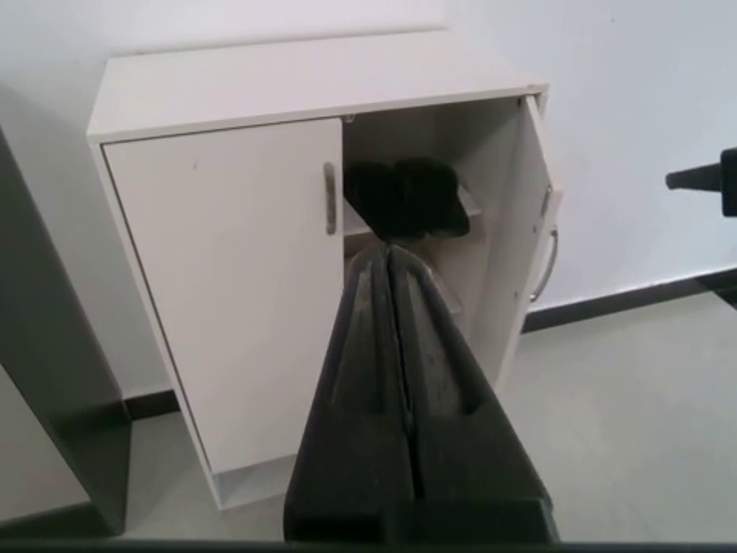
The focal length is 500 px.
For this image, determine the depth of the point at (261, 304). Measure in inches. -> 23.6 inches.
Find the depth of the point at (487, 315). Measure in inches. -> 28.6 inches.
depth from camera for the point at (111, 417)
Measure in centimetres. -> 86.7 centimetres.
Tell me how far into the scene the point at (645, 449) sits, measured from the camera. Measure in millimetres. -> 1012 millimetres.
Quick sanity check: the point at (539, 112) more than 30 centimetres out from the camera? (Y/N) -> Y.
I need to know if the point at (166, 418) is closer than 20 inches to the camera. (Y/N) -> N.
